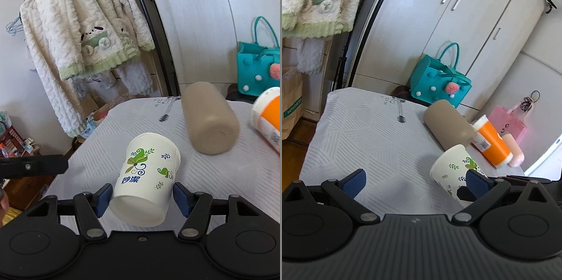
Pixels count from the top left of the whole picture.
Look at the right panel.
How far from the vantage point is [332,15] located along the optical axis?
33.9 cm

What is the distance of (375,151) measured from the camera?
0.252 m

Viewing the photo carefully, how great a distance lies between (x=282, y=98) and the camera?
0.540m

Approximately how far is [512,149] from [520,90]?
787 millimetres

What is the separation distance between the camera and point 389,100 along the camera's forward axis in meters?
0.378

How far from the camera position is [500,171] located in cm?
40.4

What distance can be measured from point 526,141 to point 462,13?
87.3 cm

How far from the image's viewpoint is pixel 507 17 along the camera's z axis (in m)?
0.713

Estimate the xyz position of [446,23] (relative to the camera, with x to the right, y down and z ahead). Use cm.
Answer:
(14.4, -63.3, 70.6)

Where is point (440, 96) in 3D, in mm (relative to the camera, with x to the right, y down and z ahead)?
(99, -230, 829)

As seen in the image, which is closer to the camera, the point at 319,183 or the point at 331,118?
the point at 319,183

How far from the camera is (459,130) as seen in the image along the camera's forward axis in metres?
0.310

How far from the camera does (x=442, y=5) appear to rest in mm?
617

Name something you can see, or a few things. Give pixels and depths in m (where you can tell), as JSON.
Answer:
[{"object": "pink cup", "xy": [513, 148]}, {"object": "teal bag", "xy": [439, 84], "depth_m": 0.767}, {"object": "grey patterned table", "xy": [370, 138], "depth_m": 0.265}]

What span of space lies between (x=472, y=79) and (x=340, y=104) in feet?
3.241

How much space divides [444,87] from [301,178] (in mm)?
756

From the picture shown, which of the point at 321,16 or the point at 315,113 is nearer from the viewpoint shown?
the point at 321,16

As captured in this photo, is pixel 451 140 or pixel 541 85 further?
pixel 541 85
